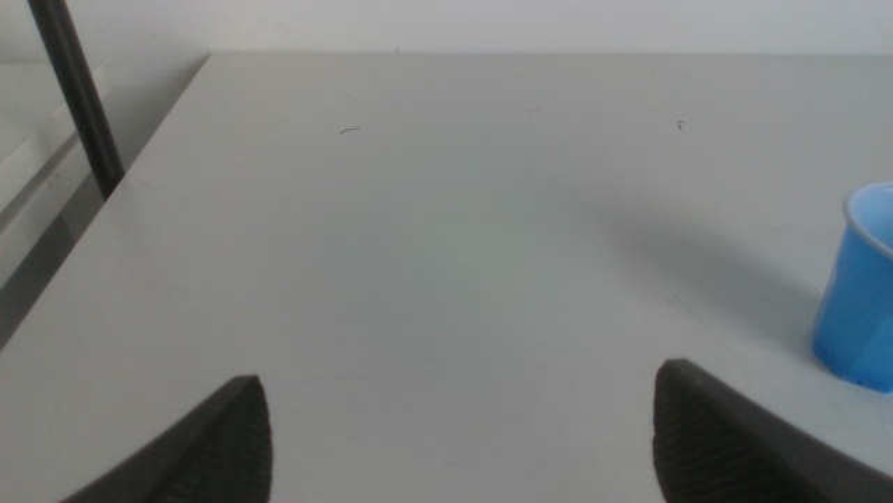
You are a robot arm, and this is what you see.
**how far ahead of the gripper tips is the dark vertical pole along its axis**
Roughly 305 mm

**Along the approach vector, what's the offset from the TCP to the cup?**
Roughly 144 mm

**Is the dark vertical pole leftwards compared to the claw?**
Yes

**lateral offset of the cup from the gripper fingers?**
Right by 173 mm

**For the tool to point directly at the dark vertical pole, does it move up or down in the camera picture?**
Up

